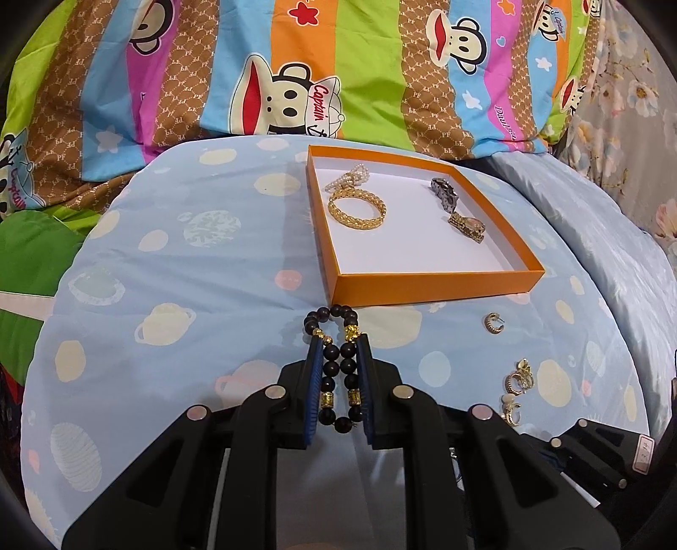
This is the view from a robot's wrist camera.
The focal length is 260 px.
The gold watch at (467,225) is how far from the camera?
It's roughly 25.2cm from the lens.

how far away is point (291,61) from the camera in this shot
It's 35.2cm away.

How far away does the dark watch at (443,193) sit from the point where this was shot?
The camera is 29.5cm from the dark watch at (443,193).

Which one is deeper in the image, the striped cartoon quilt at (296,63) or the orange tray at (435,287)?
The striped cartoon quilt is the more distant one.

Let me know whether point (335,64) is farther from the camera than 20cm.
Yes

